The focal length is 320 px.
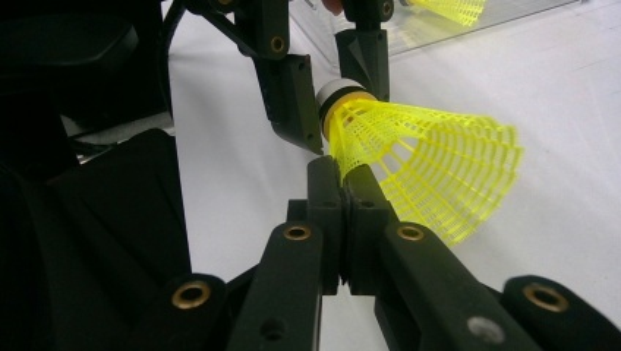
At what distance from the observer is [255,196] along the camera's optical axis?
0.177m

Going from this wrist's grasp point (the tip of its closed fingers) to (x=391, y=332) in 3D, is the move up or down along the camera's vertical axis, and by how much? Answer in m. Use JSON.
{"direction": "down", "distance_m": 0.027}

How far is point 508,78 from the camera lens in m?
0.221

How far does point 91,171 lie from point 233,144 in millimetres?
142

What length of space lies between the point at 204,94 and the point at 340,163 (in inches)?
6.95

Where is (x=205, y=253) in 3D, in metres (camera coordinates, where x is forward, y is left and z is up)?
(0.156, 0.051, -0.039)

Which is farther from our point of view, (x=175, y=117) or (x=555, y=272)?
(x=175, y=117)

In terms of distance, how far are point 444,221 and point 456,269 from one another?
8.8 centimetres

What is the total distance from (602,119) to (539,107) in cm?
3.2

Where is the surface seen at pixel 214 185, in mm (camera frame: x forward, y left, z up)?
(185, 55, -6)

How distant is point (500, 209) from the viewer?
156 mm

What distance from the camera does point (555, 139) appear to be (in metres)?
0.181

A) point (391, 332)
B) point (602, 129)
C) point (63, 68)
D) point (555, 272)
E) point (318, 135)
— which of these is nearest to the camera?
point (391, 332)

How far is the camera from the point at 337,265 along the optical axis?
3.15 inches

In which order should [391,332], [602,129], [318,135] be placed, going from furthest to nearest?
[602,129]
[318,135]
[391,332]

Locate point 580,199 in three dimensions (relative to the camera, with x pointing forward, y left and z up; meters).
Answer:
(0.155, -0.133, -0.012)

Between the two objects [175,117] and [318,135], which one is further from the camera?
[175,117]

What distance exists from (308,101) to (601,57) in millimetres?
242

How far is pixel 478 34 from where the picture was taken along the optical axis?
26.3 cm

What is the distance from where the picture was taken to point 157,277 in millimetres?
204

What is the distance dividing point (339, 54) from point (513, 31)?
0.649ft

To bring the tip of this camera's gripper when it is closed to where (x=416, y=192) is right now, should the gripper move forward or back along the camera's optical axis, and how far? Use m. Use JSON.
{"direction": "forward", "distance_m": 0.044}

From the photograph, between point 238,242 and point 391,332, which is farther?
point 238,242

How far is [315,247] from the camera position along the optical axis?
0.221ft

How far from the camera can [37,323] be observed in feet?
0.564

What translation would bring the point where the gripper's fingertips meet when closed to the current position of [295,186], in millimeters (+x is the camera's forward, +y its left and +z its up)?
(67, 17, 0)

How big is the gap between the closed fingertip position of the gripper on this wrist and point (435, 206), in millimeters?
61
